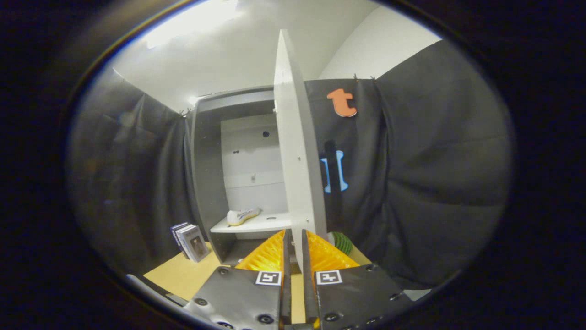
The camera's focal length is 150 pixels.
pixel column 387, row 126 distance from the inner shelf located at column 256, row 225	108 centimetres
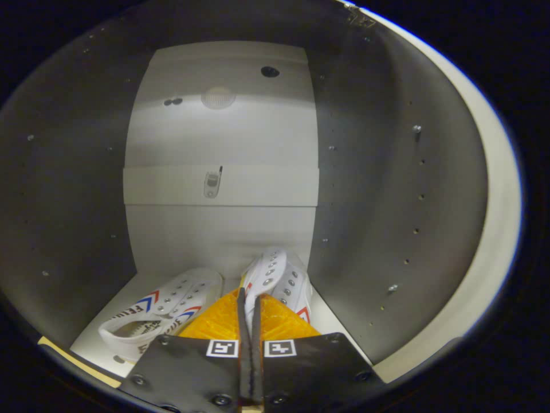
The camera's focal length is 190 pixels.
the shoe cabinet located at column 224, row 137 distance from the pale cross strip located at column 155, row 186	14 centimetres
